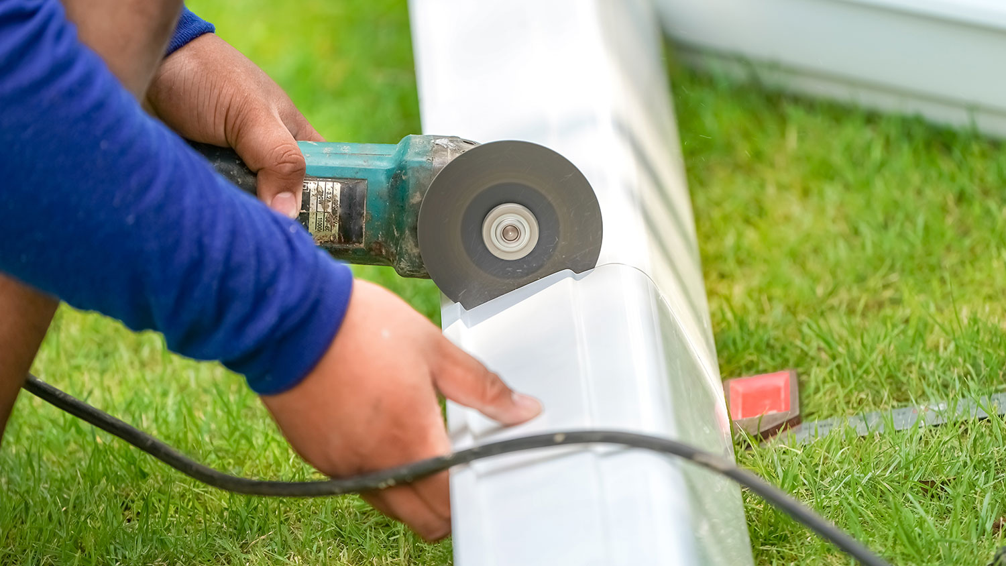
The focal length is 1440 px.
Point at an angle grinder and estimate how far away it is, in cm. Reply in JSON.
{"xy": [444, 208], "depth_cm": 85.3}
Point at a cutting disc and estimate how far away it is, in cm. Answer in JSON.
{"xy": [506, 221], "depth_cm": 86.0}
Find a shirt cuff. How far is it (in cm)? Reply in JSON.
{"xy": [302, 334], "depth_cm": 71.1}
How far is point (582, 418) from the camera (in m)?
0.77
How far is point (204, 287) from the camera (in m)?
0.68
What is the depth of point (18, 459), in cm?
102.1
